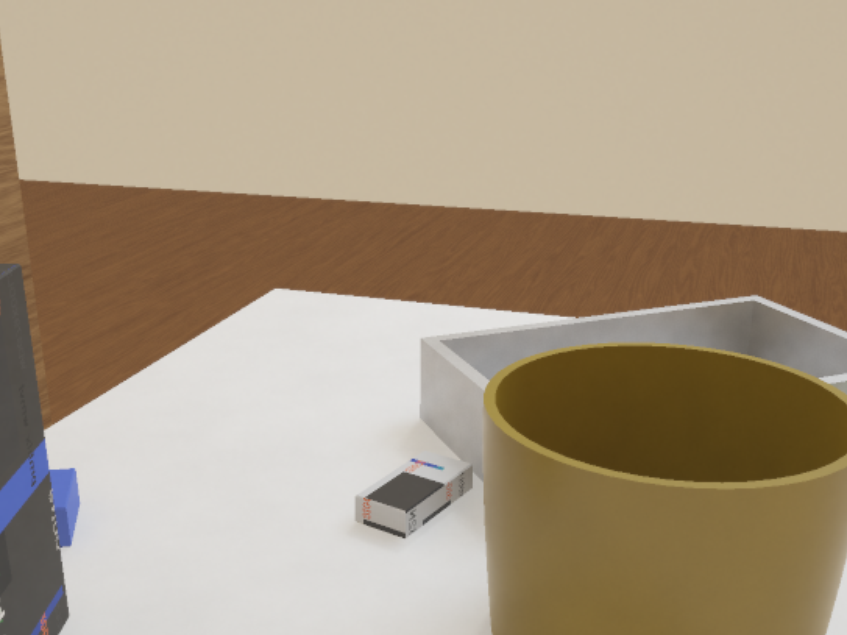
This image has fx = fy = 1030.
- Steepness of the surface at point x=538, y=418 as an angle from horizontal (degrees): 88
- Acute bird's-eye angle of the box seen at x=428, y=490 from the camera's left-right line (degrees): 57
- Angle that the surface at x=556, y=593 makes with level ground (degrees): 87
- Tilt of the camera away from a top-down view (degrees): 72
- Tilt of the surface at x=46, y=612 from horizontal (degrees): 90
